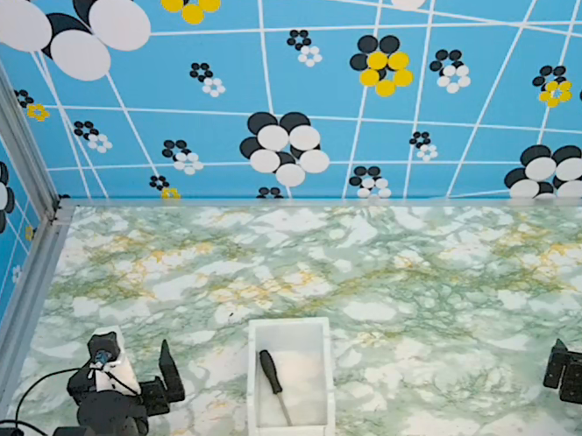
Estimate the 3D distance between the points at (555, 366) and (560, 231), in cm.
37.5
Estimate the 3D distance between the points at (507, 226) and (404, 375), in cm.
37.8
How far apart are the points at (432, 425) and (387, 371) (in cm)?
10.5
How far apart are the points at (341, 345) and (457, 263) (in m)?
0.27
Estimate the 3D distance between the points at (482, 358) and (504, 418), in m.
0.10
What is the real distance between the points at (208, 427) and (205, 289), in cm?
25.4
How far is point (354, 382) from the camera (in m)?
0.99
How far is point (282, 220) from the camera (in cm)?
120.5
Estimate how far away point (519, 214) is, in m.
1.21
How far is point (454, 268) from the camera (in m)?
1.12
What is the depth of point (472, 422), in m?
0.94
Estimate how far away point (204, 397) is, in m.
0.97
